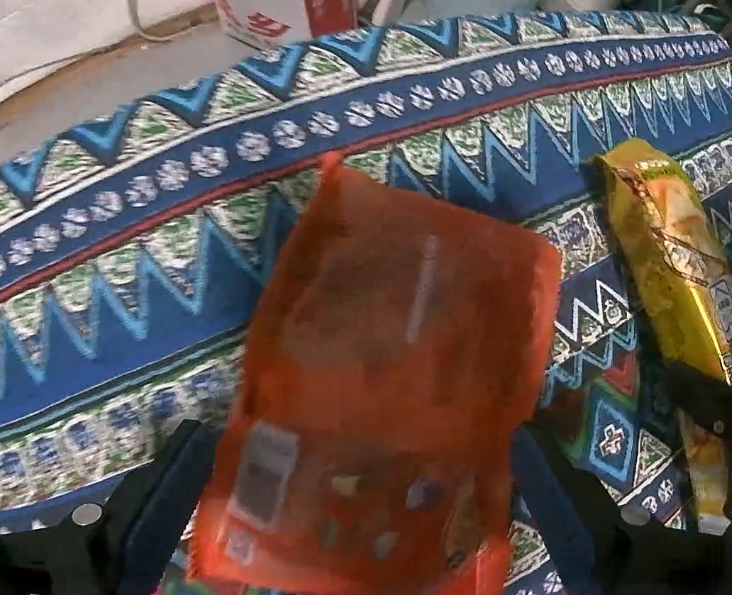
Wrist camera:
**Question:** Say the depth of the surface at (245, 42). Report lengths in m. Roughly is fine.
**Answer:** 0.60 m

**Question:** Where along the depth axis is the surface at (337, 63), counting from the camera, in m? Roughly is fine.
**Answer:** 0.16 m

**Question:** Give me the range from the camera to the surface at (0, 408). Report lengths in m. Roughly is fine.
**Answer:** 0.12 m

**Question:** Camera-to-surface at (287, 561) range, in m? Roughly is fine.
**Answer:** 0.12 m

**Question:** Distance of the surface at (191, 150) from the lens, in m? Roughly is fine.
**Answer:** 0.14 m

**Question:** From where this photo was taken, how far away is the surface at (382, 115), in m? Roughly is fine.
**Answer:** 0.16 m

**Question:** Using depth, how far is the surface at (245, 42) from the surface at (287, 561), in m? Roughly is fine.
**Answer:** 0.71 m

**Question:** Give me the depth of the surface at (559, 547). Report lengths in m. Roughly is fine.
**Answer:** 0.07 m

